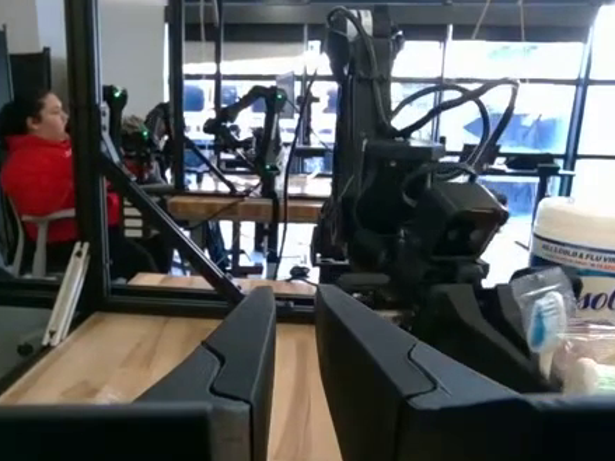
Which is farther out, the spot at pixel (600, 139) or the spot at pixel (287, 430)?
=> spot at pixel (600, 139)
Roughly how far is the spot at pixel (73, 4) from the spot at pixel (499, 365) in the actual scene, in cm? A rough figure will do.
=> 63
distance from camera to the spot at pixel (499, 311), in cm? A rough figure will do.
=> 26
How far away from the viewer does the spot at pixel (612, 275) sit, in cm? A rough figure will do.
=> 41
